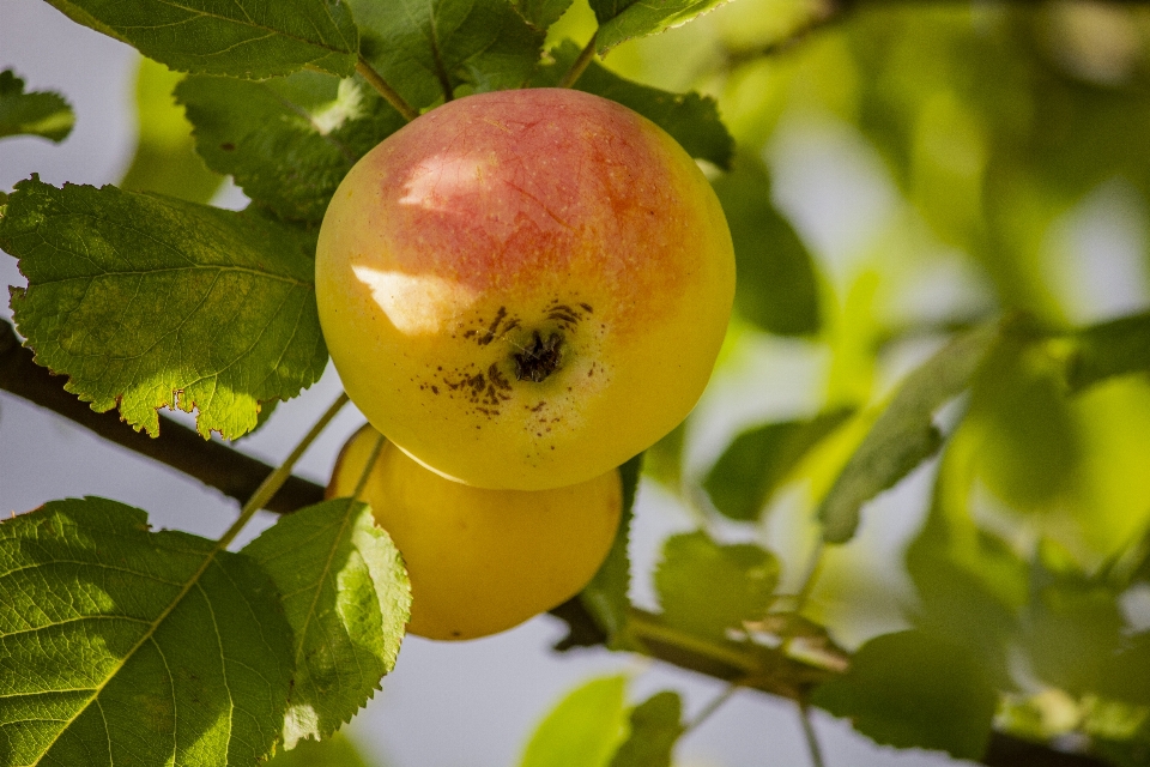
The apple seen at (x=524, y=287) is approximately 7 centimeters in width.
The distance from the camera to the apple seen at (x=524, y=287) comes out to 26 centimeters.
